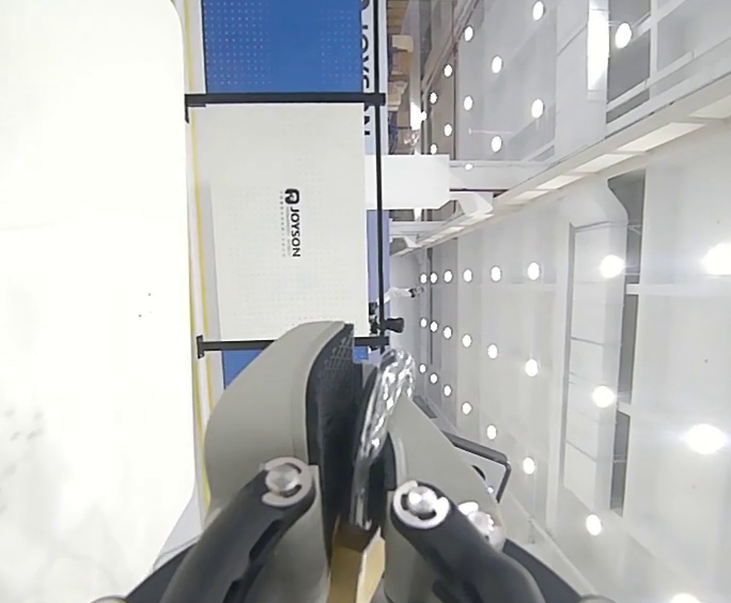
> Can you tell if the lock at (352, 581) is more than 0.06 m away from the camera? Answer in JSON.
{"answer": true}
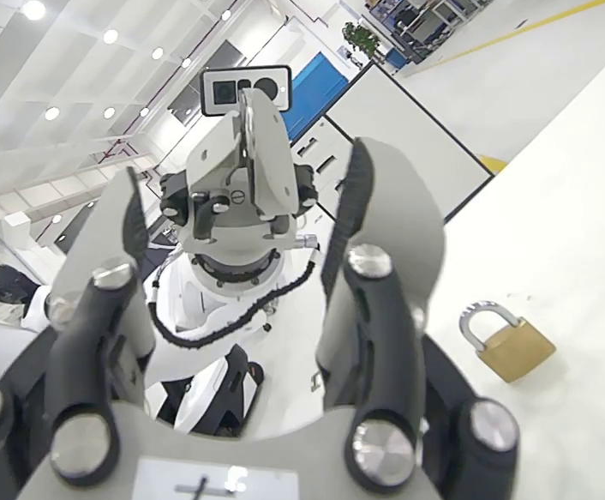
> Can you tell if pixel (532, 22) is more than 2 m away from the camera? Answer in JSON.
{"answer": true}
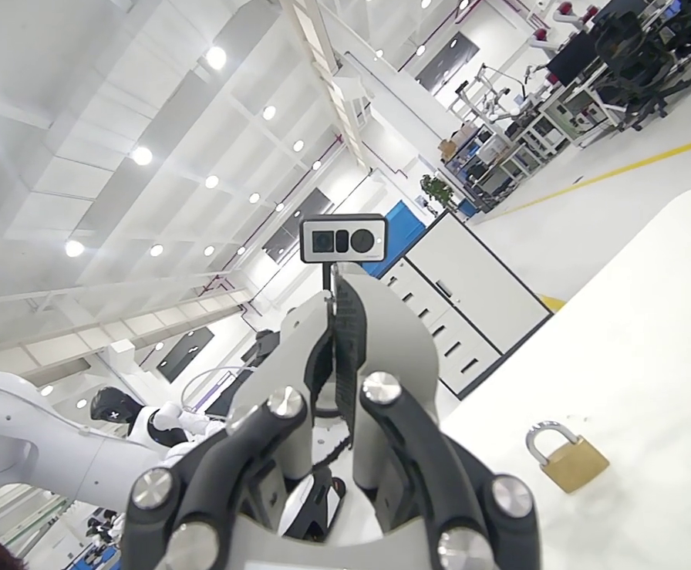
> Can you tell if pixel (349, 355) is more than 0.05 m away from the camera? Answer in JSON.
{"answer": true}
